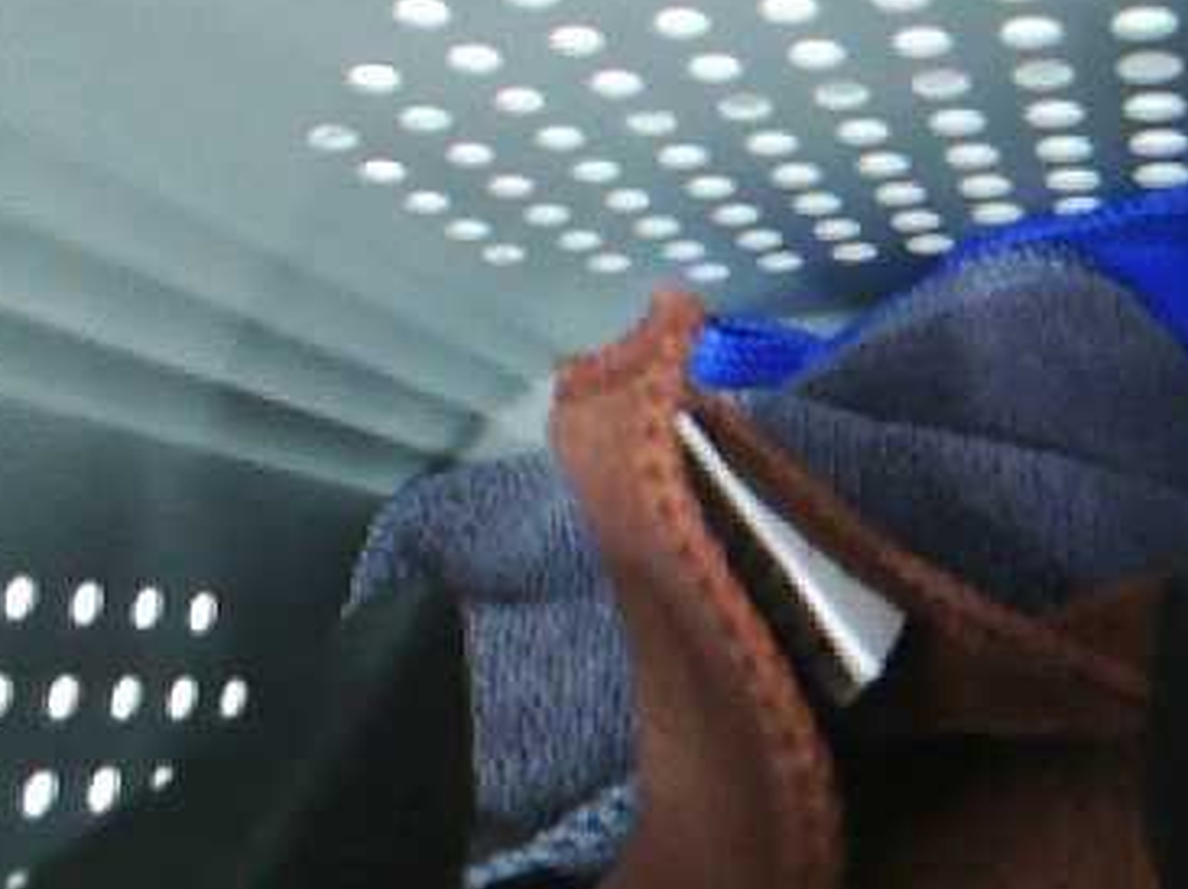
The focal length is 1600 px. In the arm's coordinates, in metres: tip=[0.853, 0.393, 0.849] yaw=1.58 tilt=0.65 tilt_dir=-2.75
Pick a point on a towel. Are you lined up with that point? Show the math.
Towel: pixel (715, 867)
Spot straight below the gripper: (828, 691)
Gap right in the picture: about -0.011 m
Gap up in the picture: about -0.014 m
Picture right, in the arm's axes = (cos(yaw), sin(yaw)) = (cos(1.58), sin(1.58)) = (-0.009, 1.000)
Picture up, in the arm's axes = (-sin(yaw), cos(yaw)) = (-1.000, -0.009)
Move = gap right * picture right + gap up * picture up = -0.011 * (-0.009, 1.000) + (-0.014) * (-1.000, -0.009) = (0.014, -0.011) m
New position = tip + move = (0.853, 0.393) + (0.014, -0.011) = (0.867, 0.382) m
Length of the move = sqrt(0.014^2 + (-0.011)^2) = 0.018 m
Lined up (within 0.02 m)? 0.018 < 0.02, so yes
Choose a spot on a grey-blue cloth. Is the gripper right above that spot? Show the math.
Grey-blue cloth: pixel (1020, 423)
Spot straight below the gripper: (828, 691)
Gap right in the picture: about 0.009 m
Gap up in the picture: about 0.029 m
Picture right, in the arm's axes = (cos(yaw), sin(yaw)) = (cos(1.58), sin(1.58)) = (-0.009, 1.000)
Picture up, in the arm's axes = (-sin(yaw), cos(yaw)) = (-1.000, -0.009)
Move = gap right * picture right + gap up * picture up = 0.009 * (-0.009, 1.000) + 0.029 * (-1.000, -0.009) = (-0.029, 0.009) m
New position = tip + move = (0.853, 0.393) + (-0.029, 0.009) = (0.824, 0.402) m
Length of the move = sqrt((-0.029)^2 + 0.009^2) = 0.030 m
Lined up (within 0.02 m)? 0.030 >= 0.02, so no
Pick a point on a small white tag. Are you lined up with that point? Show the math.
Small white tag: pixel (803, 582)
Spot straight below the gripper: (828, 691)
Gap right in the picture: about -0.003 m
Gap up in the picture: about 0.008 m
Picture right, in the arm's axes = (cos(yaw), sin(yaw)) = (cos(1.58), sin(1.58)) = (-0.009, 1.000)
Picture up, in the arm's axes = (-sin(yaw), cos(yaw)) = (-1.000, -0.009)
Move = gap right * picture right + gap up * picture up = -0.003 * (-0.009, 1.000) + 0.008 * (-1.000, -0.009) = (-0.008, -0.003) m
New position = tip + move = (0.853, 0.393) + (-0.008, -0.003) = (0.845, 0.390) m
Length of the move = sqrt((-0.008)^2 + (-0.003)^2) = 0.009 m
Lined up (within 0.02 m)? 0.009 < 0.02, so yes
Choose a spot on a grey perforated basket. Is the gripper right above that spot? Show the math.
Grey perforated basket: pixel (99, 53)
Spot straight below the gripper: (828, 691)
Gap right in the picture: about -0.065 m
Gap up in the picture: about 0.055 m
Picture right, in the arm's axes = (cos(yaw), sin(yaw)) = (cos(1.58), sin(1.58)) = (-0.009, 1.000)
Picture up, in the arm's axes = (-sin(yaw), cos(yaw)) = (-1.000, -0.009)
Move = gap right * picture right + gap up * picture up = -0.065 * (-0.009, 1.000) + 0.055 * (-1.000, -0.009) = (-0.054, -0.065) m
New position = tip + move = (0.853, 0.393) + (-0.054, -0.065) = (0.799, 0.328) m
Length of the move = sqrt((-0.054)^2 + (-0.065)^2) = 0.085 m
Lined up (within 0.02 m)? 0.085 >= 0.02, so no
